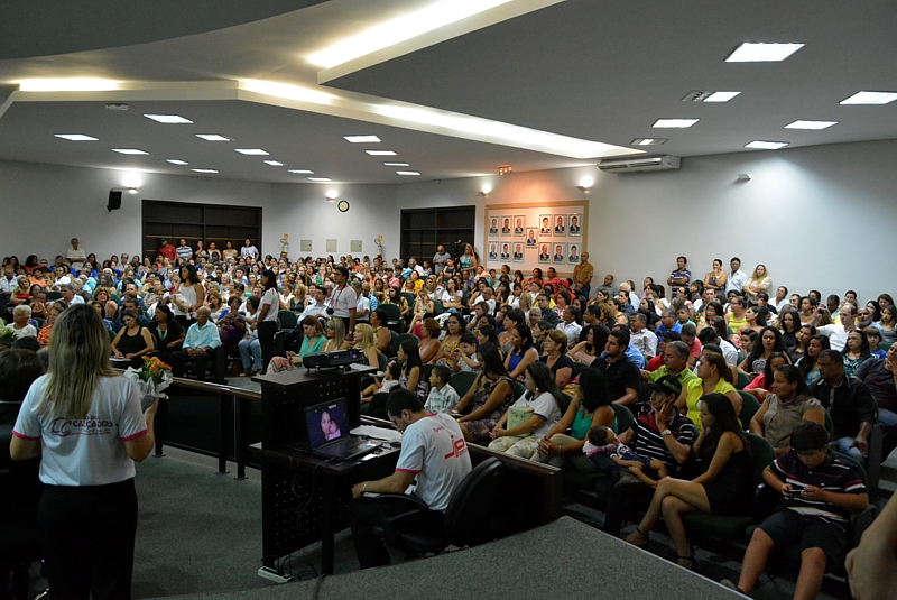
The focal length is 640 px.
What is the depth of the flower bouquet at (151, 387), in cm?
314.6
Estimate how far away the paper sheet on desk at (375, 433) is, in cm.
377.1
